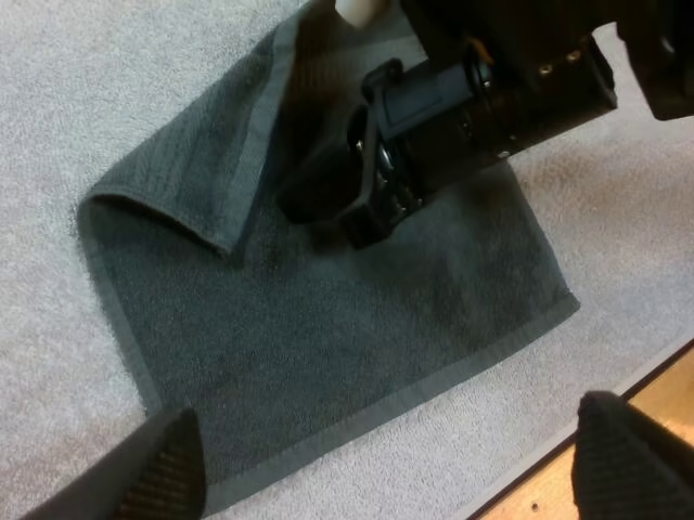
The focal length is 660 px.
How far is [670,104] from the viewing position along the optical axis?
285mm

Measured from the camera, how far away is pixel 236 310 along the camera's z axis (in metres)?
0.38

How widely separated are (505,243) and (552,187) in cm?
6.4

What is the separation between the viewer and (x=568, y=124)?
300 mm

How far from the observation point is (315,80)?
1.413ft

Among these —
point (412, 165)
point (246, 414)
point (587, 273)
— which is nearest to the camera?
point (412, 165)

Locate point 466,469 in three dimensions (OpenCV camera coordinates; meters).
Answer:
(0.064, 0.119, 0.402)

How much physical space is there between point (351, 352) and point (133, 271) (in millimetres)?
132

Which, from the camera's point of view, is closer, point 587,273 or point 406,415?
point 406,415

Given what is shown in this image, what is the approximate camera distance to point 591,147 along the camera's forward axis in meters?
0.51

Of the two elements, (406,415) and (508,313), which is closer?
(406,415)

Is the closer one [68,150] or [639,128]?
[68,150]

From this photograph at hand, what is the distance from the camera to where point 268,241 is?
0.39m

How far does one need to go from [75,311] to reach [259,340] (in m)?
0.10

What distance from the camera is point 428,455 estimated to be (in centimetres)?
39.5

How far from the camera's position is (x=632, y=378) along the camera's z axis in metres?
0.47

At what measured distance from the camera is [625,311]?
0.48 metres

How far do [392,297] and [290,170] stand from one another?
4.00 inches

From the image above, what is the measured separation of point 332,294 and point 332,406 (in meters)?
0.07

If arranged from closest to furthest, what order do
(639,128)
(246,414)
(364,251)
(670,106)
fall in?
(670,106), (246,414), (364,251), (639,128)

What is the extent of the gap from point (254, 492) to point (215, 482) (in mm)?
22

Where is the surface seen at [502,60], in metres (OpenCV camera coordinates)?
(0.060, -0.091, 0.285)

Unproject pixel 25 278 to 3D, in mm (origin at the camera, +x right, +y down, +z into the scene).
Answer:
(-174, 3, 344)
